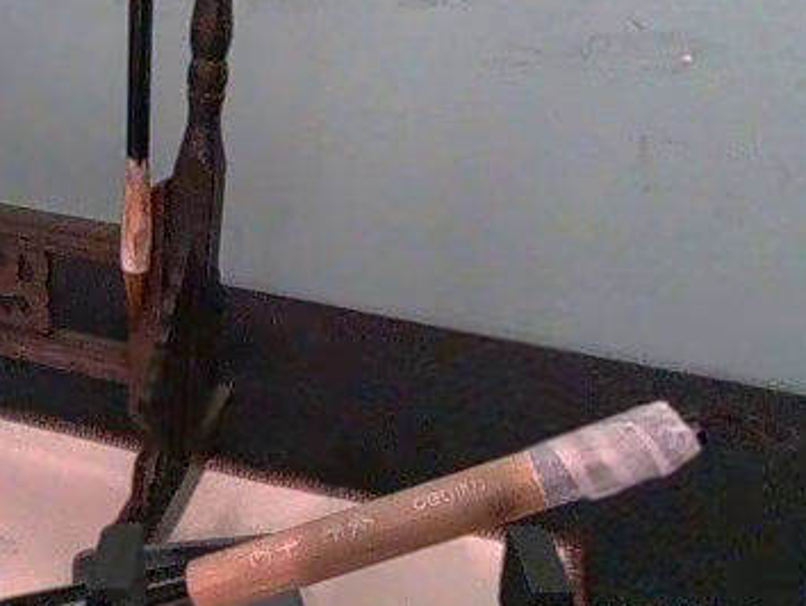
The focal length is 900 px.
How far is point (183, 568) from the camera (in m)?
0.205
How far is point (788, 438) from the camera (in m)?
0.401
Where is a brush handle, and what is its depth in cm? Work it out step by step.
Location: (640, 445)
Endpoints: (192, 598), (690, 428)
Size in pixels = √((690 - 192)² + (598 - 428)²) = 526 px
True size ≈ 11.3 cm
Depth = focal length · true size / size in pixels = 900 · 11.3 / 526 = 19.3 cm
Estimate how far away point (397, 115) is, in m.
0.438
